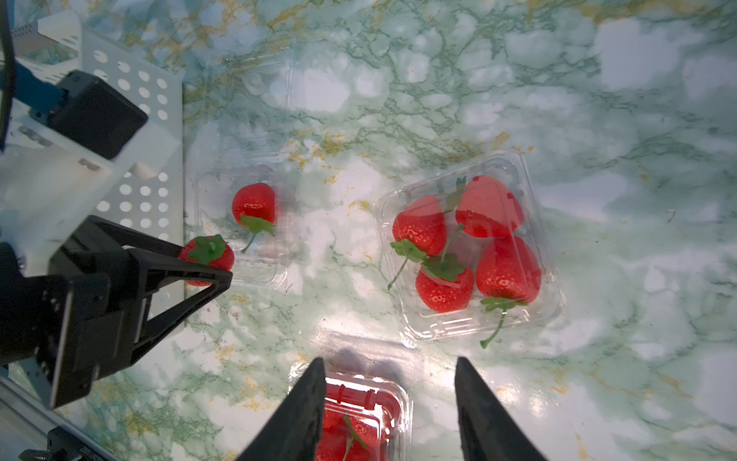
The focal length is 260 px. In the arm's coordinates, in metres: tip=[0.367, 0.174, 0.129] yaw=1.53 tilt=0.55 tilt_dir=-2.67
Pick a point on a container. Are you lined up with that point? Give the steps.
Container: pixel (426, 324)
Going straight down, the gripper lands at: (419, 305)
Offset right in the picture: about 0.001 m
Offset up in the picture: about -0.022 m
Picture right, in the arm's axes = (cos(yaw), sin(yaw)) = (cos(1.53), sin(1.53)) = (0.041, 0.999)
Picture up, in the arm's axes = (-sin(yaw), cos(yaw)) = (-0.999, 0.041)
Move = offset right * picture right + offset up * picture up = 0.001 * (0.041, 0.999) + (-0.022) * (-0.999, 0.041) = (0.022, 0.000) m
New position = tip + move = (0.367, 0.174) + (0.022, 0.000) = (0.389, 0.174) m
Distance to move = sqrt(0.022^2 + 0.000^2) = 0.022 m
Lined up (within 0.02 m)? 0.022 >= 0.02, so no
